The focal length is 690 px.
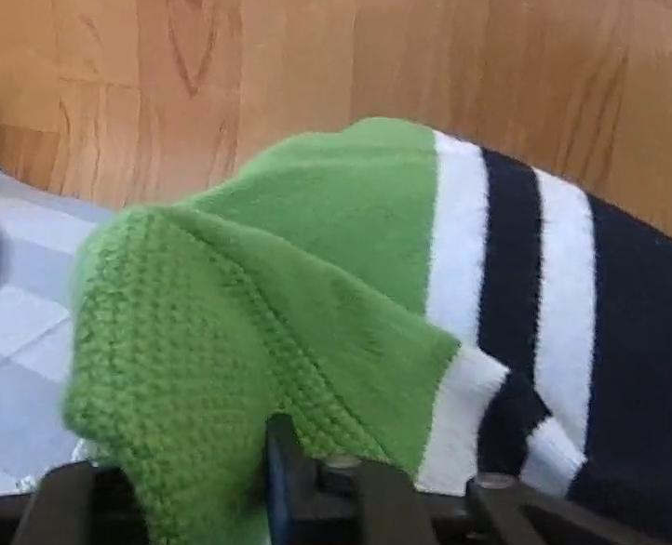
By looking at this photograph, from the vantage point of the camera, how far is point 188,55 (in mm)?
441

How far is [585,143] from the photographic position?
15.65 inches

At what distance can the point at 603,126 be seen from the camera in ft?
1.28

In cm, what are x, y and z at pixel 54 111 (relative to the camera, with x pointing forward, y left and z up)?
(48.6, 21.1, 12.4)

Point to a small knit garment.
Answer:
[331, 312]

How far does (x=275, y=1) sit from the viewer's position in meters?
0.41

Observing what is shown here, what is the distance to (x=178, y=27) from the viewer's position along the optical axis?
0.43 m

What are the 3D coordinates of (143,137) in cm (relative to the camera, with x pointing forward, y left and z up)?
(47.4, 13.5, 9.7)

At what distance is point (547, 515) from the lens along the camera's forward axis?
0.08 metres

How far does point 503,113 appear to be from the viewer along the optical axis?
403 mm

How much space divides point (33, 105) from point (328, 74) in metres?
0.24

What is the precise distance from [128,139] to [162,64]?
0.206ft

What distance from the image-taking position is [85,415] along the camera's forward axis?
0.310 ft
